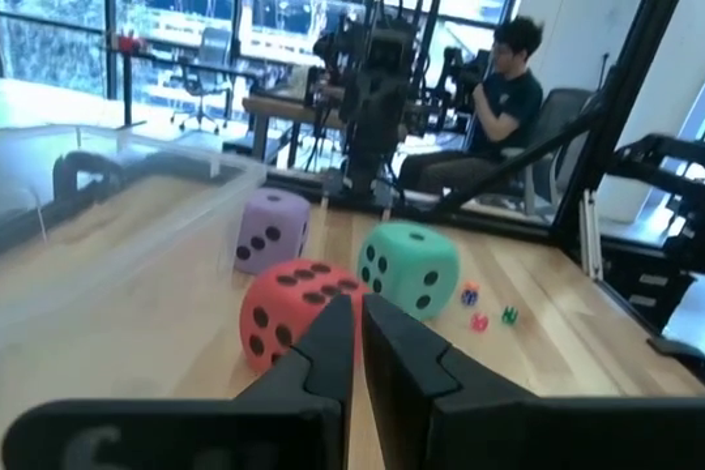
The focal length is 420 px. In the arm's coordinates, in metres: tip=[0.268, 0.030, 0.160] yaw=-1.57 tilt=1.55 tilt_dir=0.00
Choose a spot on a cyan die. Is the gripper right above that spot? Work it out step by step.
Cyan die: at (407, 259)
Where the gripper would land: below the picture
Offset right in the picture ~ 0.088 m
Offset up in the picture ~ 0.284 m
Picture right, in the arm's axes = (cos(yaw), sin(yaw)) = (cos(-1.57), sin(-1.57)) = (0.001, -1.000)
Picture up, in the arm's axes = (-sin(yaw), cos(yaw)) = (1.000, 0.001)
Move = offset right * picture right + offset up * picture up = 0.088 * (0.001, -1.000) + 0.284 * (1.000, 0.001) = (0.284, -0.088) m
Goal = tip + move = (0.268, 0.030) + (0.284, -0.088) = (0.552, -0.058) m
Length of the move = sqrt(0.284**2 + (-0.088)**2) = 0.297 m
Lined up (within 0.02 m)? 0.297 >= 0.02, so no
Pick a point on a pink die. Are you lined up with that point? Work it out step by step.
Pink die: at (478, 319)
Where the gripper would land: below the picture
Offset right in the picture ~ 0.183 m
Offset up in the picture ~ 0.298 m
Picture right, in the arm's axes = (cos(yaw), sin(yaw)) = (cos(-1.57), sin(-1.57)) = (0.001, -1.000)
Picture up, in the arm's axes = (-sin(yaw), cos(yaw)) = (1.000, 0.001)
Move = offset right * picture right + offset up * picture up = 0.183 * (0.001, -1.000) + 0.298 * (1.000, 0.001) = (0.298, -0.183) m
Goal = tip + move = (0.268, 0.030) + (0.298, -0.183) = (0.566, -0.153) m
Length of the move = sqrt(0.298**2 + (-0.183)**2) = 0.350 m
Lined up (within 0.02 m)? 0.350 >= 0.02, so no
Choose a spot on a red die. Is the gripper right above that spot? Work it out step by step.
Red die: at (291, 291)
Where the gripper would land: below the picture
Offset right in the picture ~ -0.019 m
Offset up in the picture ~ 0.176 m
Picture right, in the arm's axes = (cos(yaw), sin(yaw)) = (cos(-1.57), sin(-1.57)) = (0.001, -1.000)
Picture up, in the arm's axes = (-sin(yaw), cos(yaw)) = (1.000, 0.001)
Move = offset right * picture right + offset up * picture up = -0.019 * (0.001, -1.000) + 0.176 * (1.000, 0.001) = (0.176, 0.019) m
Goal = tip + move = (0.268, 0.030) + (0.176, 0.019) = (0.444, 0.049) m
Length of the move = sqrt(0.176**2 + 0.019**2) = 0.177 m
Lined up (within 0.02 m)? 0.177 >= 0.02, so no
